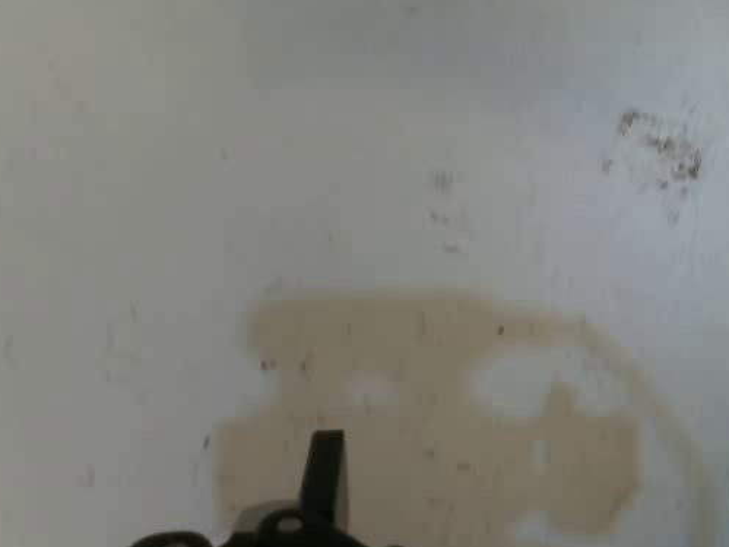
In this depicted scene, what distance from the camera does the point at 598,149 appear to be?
33.2 cm

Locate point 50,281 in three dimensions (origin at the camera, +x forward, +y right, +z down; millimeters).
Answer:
(371, -130, 3)

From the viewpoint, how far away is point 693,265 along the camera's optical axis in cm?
32.8

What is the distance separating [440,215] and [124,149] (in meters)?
0.132

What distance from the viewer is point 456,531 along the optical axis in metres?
0.345

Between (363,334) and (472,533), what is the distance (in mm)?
89

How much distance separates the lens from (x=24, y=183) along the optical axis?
0.372 meters

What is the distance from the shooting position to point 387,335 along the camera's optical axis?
13.70 inches

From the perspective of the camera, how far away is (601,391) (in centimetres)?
33.5

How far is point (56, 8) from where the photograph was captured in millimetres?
367

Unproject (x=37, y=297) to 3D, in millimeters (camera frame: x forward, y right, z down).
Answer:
(373, -136, 10)

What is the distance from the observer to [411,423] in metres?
0.347

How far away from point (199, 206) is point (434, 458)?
0.138 metres

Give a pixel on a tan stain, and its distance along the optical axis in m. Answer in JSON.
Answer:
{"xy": [447, 433], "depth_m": 0.345}

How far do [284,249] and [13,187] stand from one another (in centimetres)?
11.7
